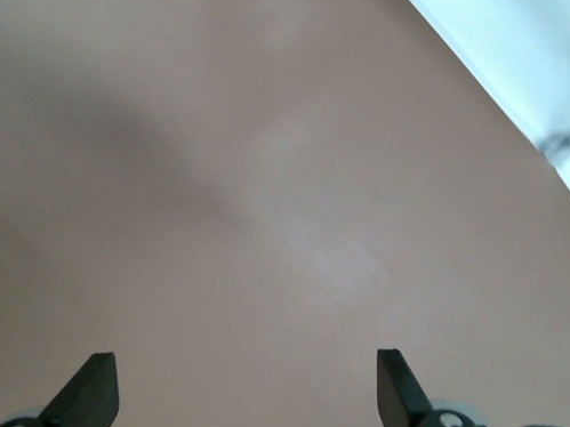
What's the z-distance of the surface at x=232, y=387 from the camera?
About 0.477m.
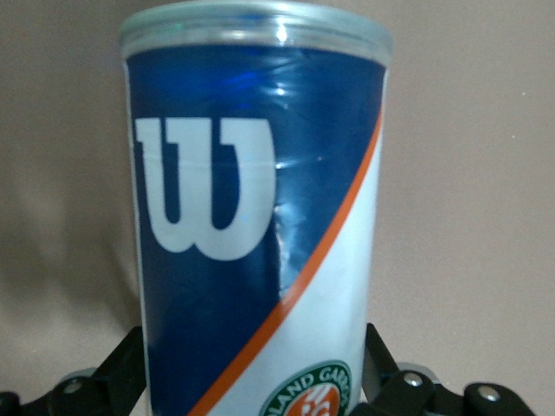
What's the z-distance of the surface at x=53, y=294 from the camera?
About 0.143m.
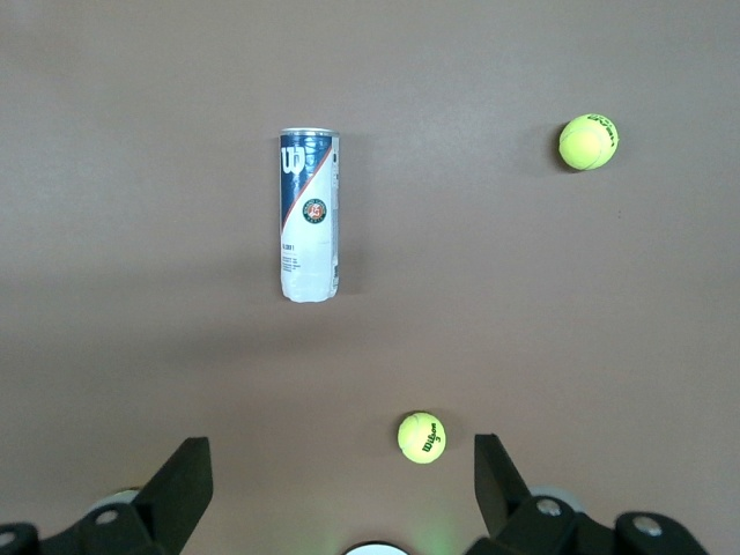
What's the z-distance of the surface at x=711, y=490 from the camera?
About 0.695m.
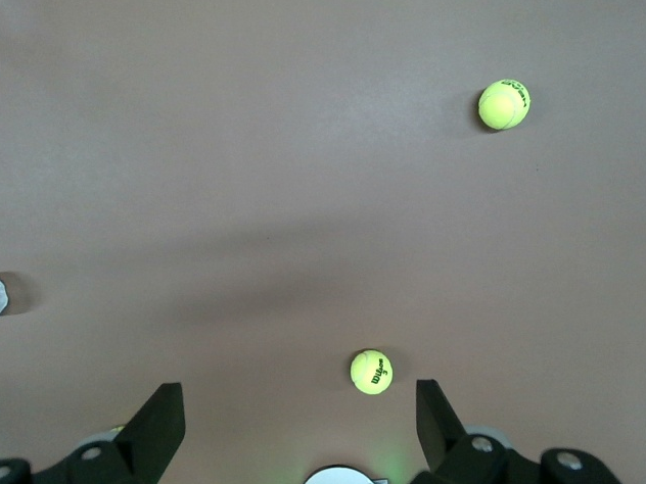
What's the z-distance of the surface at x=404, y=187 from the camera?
About 0.616m.
